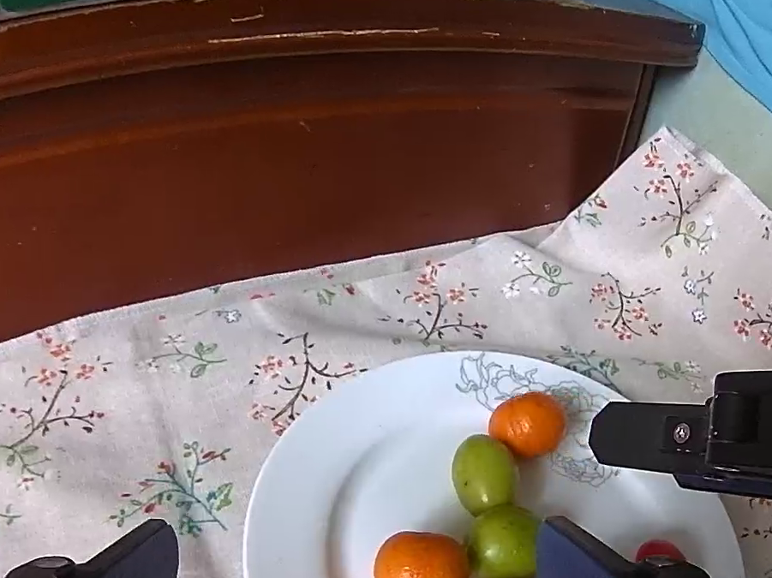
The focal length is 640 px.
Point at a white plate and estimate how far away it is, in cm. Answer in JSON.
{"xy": [307, 467], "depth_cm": 25.1}
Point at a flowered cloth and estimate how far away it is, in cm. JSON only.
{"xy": [15, 432], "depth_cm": 26.2}
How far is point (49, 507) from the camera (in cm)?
23.7
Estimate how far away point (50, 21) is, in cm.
18.8
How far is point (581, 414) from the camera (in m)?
0.286
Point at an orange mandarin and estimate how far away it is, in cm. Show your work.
Location: (420, 572)
Edges: (373, 572), (469, 572)
Size in the image = 469 - 373 = 96 px
Actual size ~ 3.2 cm
Distance = focal length * actual size / size in the image = 640 * 3.2 / 96 = 21.3 cm
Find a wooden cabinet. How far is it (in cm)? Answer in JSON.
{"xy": [221, 158], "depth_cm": 27.5}
